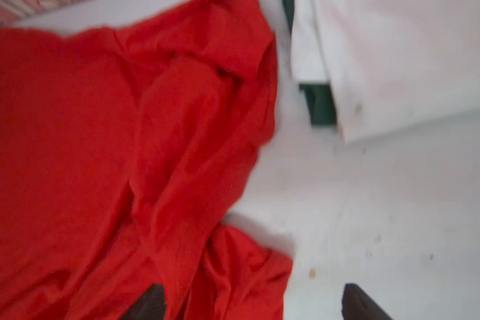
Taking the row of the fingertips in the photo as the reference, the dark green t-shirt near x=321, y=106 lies above it.
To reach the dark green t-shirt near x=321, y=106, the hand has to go right.
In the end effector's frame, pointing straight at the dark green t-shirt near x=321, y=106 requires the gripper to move up.
